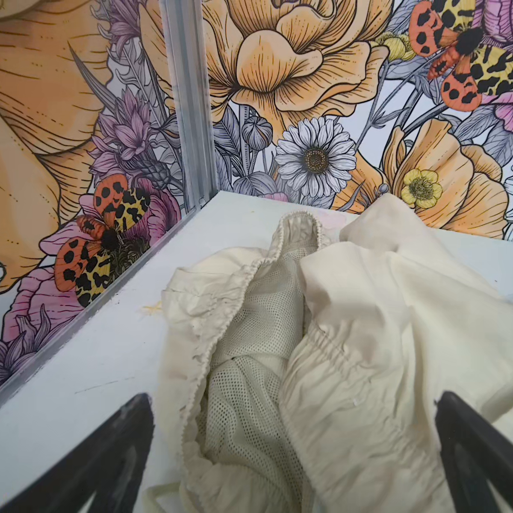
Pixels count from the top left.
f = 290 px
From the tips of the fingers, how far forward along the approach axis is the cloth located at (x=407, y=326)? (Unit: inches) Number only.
2.1

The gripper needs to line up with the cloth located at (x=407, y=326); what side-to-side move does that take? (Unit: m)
right by 0.058

